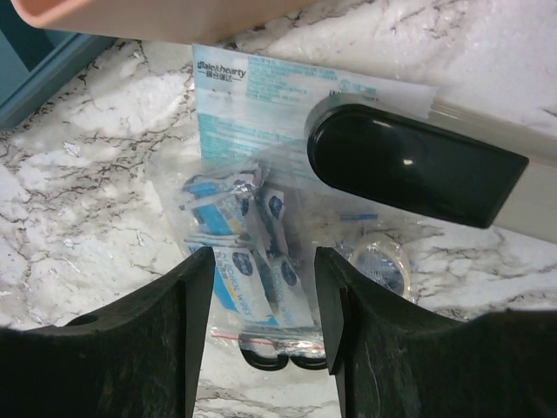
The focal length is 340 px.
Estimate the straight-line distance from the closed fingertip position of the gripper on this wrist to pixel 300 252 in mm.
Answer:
39

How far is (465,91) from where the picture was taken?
0.457 feet

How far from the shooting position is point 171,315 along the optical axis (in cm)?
8.6

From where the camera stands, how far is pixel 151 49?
0.166 meters

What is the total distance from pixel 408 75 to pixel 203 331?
130mm

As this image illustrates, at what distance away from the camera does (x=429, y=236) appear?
0.166m

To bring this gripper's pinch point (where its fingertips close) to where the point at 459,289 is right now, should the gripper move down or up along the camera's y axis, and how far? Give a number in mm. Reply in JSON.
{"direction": "down", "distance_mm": 22}

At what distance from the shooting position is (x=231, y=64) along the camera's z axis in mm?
141

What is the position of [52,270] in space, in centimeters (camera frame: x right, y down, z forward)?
(-16.3, 4.3, 24.4)

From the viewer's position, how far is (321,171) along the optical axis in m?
0.106

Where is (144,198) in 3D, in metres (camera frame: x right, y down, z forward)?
(-0.079, -0.007, 0.200)

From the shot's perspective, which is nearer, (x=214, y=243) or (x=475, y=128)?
(x=475, y=128)

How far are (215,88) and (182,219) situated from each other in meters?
0.082

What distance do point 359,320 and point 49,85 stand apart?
0.614 feet

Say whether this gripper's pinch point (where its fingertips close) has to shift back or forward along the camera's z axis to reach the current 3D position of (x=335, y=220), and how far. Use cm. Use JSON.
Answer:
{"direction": "forward", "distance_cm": 2.2}

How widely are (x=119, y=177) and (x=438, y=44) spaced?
175 millimetres

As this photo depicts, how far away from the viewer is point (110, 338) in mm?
55

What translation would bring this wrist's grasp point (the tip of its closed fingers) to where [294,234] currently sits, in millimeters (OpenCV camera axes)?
(14, -6, 31)

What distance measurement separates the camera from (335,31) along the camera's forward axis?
14.3 cm

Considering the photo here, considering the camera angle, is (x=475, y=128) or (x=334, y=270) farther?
(x=475, y=128)

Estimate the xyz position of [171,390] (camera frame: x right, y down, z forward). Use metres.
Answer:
(-0.027, 0.045, 0.085)

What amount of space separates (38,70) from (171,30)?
80 mm

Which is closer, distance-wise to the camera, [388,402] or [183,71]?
[388,402]

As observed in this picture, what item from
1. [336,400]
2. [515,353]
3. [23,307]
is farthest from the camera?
[23,307]

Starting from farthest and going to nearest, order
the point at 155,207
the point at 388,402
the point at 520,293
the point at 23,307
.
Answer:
the point at 23,307 → the point at 155,207 → the point at 520,293 → the point at 388,402

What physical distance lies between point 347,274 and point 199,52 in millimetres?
108

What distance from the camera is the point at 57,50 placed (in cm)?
14.7
